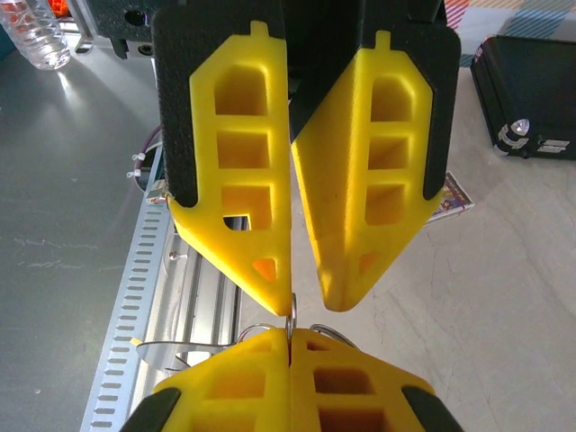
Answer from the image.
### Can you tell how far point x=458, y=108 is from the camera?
Approximately 0.568 m

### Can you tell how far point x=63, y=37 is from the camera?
Approximately 0.564 m

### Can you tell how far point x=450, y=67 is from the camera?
Approximately 0.085 m

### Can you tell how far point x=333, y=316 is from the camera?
Approximately 0.388 m

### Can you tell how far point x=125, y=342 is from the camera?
Approximately 0.365 m

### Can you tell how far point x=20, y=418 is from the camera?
Approximately 0.326 m

